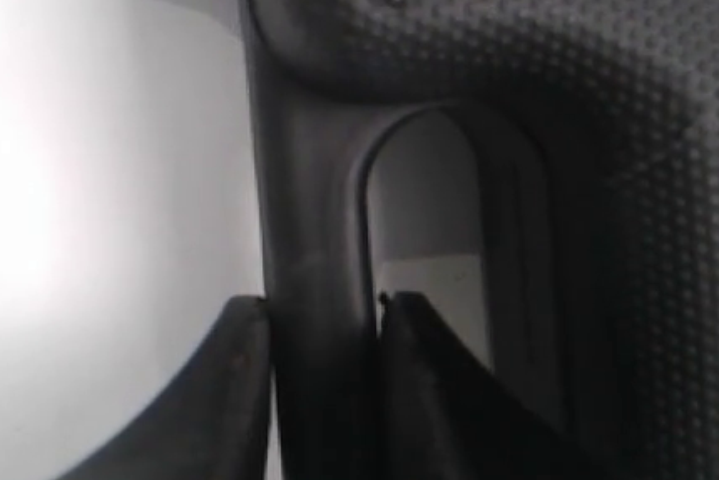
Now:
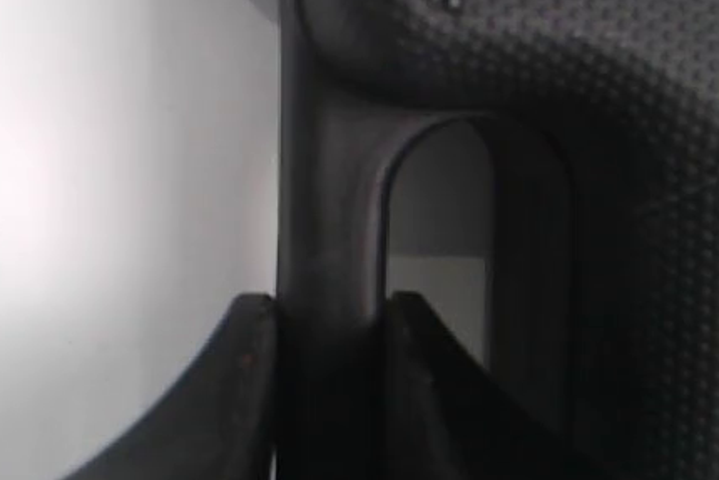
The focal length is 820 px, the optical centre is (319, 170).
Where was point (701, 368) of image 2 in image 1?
moved
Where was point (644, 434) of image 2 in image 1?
moved
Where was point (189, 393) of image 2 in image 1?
on the gripper
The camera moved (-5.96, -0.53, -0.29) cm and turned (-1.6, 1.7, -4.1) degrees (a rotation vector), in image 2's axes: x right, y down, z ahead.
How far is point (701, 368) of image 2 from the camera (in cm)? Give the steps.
Same point in image 1: it moved, so can't triangulate
Estimated depth ≈ 10.0 cm
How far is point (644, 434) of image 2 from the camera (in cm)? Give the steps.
Same point in image 1: it moved, so can't triangulate
Estimated depth ≈ 10.4 cm
